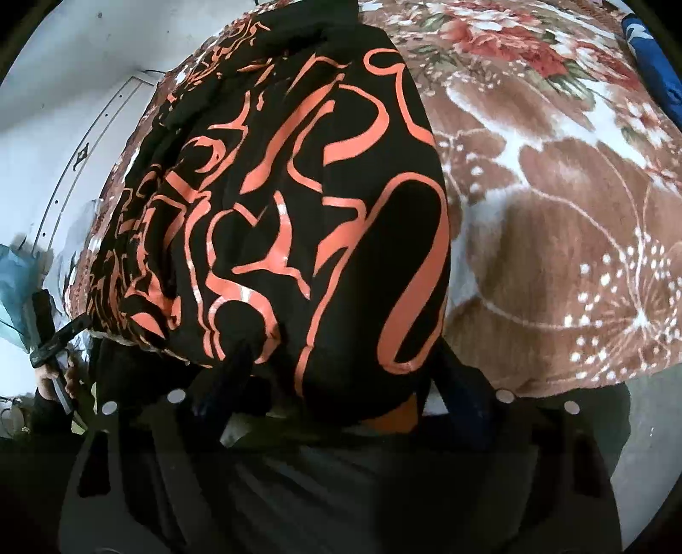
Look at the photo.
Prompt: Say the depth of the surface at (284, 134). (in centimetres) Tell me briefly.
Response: It's roughly 16.3 centimeters from the lens.

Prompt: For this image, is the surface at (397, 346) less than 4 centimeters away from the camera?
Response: No.

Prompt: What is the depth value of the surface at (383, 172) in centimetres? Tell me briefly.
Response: The camera is 10.8 centimeters from the surface at (383, 172).

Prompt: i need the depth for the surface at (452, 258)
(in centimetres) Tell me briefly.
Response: Looks like 11.6 centimeters.

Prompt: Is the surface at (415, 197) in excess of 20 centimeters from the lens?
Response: No.

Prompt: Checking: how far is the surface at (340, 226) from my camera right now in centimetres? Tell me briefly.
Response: I'd estimate 11.3 centimeters.

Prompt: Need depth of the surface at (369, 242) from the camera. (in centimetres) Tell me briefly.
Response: Estimated at 10.0 centimeters.

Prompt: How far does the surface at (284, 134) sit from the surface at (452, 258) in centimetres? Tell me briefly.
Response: 13.9 centimeters

